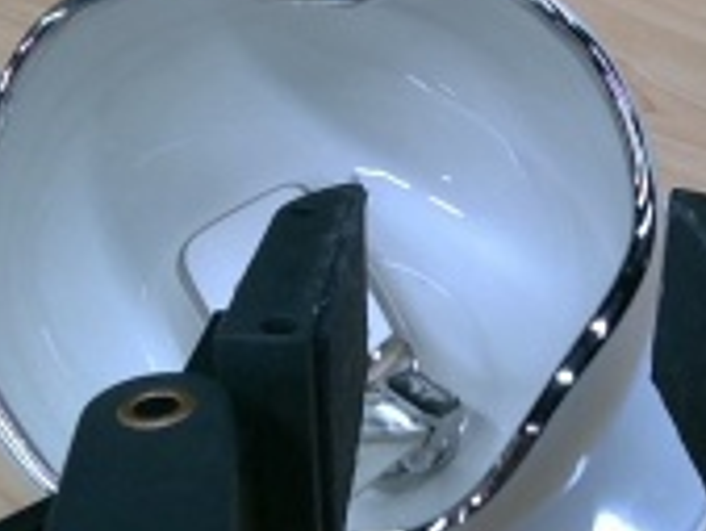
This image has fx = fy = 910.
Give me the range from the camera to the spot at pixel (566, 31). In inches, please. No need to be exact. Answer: 6 inches
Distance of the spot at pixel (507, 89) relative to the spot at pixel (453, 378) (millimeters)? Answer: 65 millimeters
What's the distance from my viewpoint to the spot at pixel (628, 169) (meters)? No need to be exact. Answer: 0.16 meters
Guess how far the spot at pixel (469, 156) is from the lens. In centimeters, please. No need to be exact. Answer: 21 centimeters
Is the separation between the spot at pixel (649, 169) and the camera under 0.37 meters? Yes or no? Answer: Yes
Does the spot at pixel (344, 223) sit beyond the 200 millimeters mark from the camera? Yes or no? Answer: No
